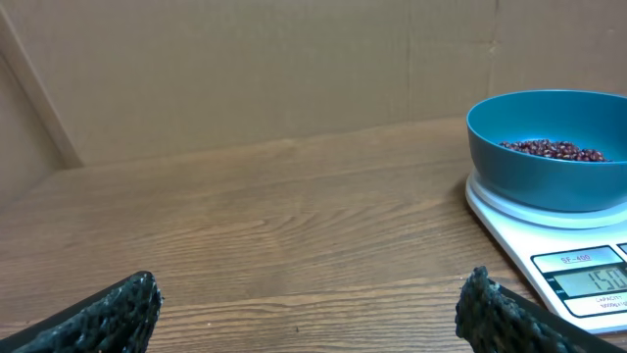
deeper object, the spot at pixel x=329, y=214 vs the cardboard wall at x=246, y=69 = the cardboard wall at x=246, y=69
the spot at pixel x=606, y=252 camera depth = 0.26 m
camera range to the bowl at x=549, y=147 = 0.33 m
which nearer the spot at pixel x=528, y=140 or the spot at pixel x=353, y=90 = the spot at pixel x=528, y=140
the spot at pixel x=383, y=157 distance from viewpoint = 0.49 m
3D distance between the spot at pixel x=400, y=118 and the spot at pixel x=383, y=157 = 0.15 m
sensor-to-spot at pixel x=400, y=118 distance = 0.60 m
